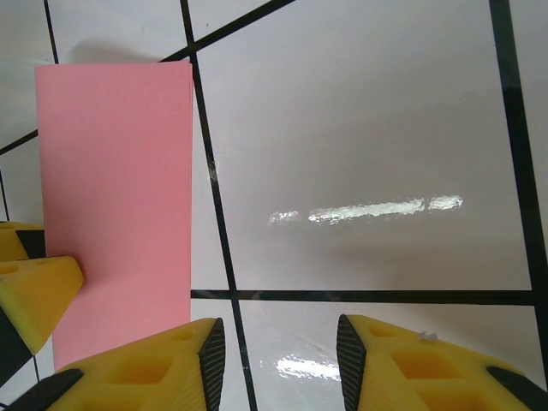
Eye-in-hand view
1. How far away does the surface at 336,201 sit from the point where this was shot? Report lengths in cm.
roughly 11 centimetres
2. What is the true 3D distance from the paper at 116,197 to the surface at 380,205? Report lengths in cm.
roughly 13 centimetres
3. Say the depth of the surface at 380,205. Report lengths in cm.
roughly 10 centimetres
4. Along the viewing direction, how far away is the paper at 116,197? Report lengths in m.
roughly 0.17 metres
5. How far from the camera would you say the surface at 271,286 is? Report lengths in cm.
roughly 13 centimetres
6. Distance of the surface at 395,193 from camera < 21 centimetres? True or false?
true
